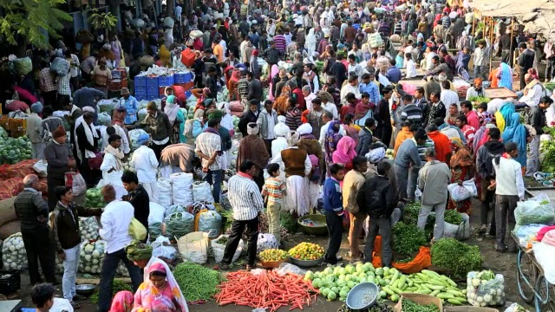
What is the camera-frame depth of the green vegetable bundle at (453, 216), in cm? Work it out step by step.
Edge pixels: (444, 218), (462, 218)
Physical size across the line of sight ≈ 26.5 cm
Apparent size = 462 - 444 = 18 px
Focal length ≈ 720 px
Distance = focal length × physical size / apparent size = 720 × 26.5 / 18 = 1060.0 cm
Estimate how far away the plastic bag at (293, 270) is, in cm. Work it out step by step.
Edge pixels: (277, 269), (306, 271)
Physical size across the line of sight ≈ 38.5 cm
Apparent size = √((306 - 277)² + (271 - 269)²) = 29 px
Distance = focal length × physical size / apparent size = 720 × 38.5 / 29 = 955.9 cm
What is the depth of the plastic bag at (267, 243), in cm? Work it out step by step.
Edge pixels: (256, 244), (279, 244)
Physical size across the line of sight ≈ 31.3 cm
Apparent size = 279 - 256 = 23 px
Distance = focal length × physical size / apparent size = 720 × 31.3 / 23 = 979.8 cm
